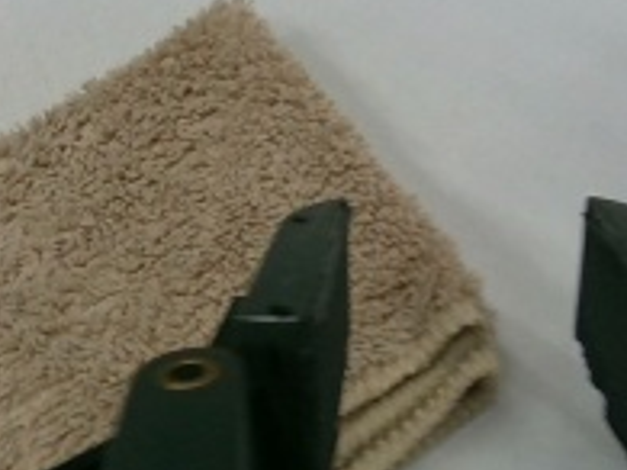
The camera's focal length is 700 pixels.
[request] Compared with the point at <519, 420>, is the point at <123, 188> farther from the camera?
[reply] Yep.
[request] What is the distance between the camera and the point at <432, 194>? (Unit: mm)
[reply] 163 mm.
[request] Depth of the point at <519, 243> from the viewer? (Unit: mm)
[reply] 149 mm.
[request] What's the distance to the point at <194, 214> from the camera position? (Unit: mm)
[reply] 161 mm.
